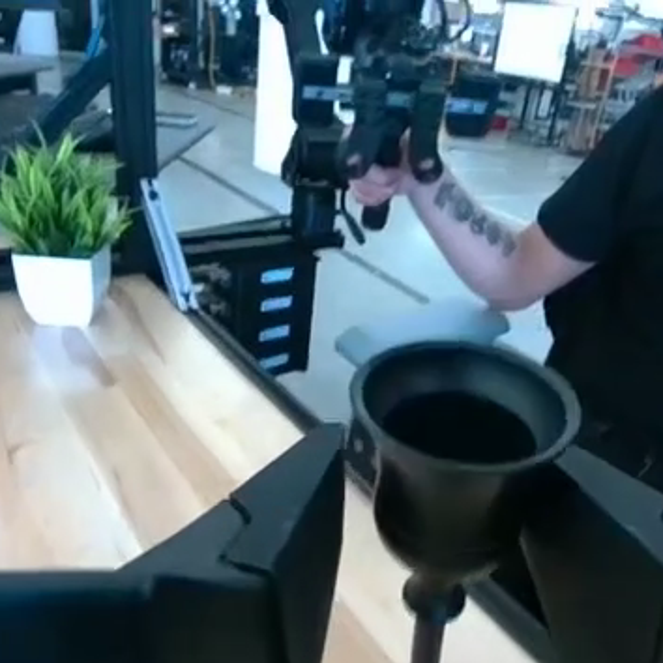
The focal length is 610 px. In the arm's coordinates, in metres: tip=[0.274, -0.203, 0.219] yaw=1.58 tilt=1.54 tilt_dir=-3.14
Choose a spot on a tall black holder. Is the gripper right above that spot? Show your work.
Tall black holder: at (467, 414)
Spot straight below the gripper: (430, 448)
Error right in the image ~ 0.005 m
Error up in the image ~ 0.001 m
Image right, in the arm's axes = (cos(yaw), sin(yaw)) = (cos(1.58), sin(1.58)) = (-0.009, 1.000)
Image up, in the arm's axes = (-sin(yaw), cos(yaw)) = (-1.000, -0.009)
Move = error right * image right + error up * image up = 0.005 * (-0.009, 1.000) + 0.001 * (-1.000, -0.009) = (-0.001, 0.005) m
Goal = tip + move = (0.274, -0.203) + (-0.001, 0.005) = (0.273, -0.198) m
Distance to move = sqrt((-0.001)**2 + 0.005**2) = 0.005 m
Lined up (within 0.02 m)? 0.005 < 0.02, so yes
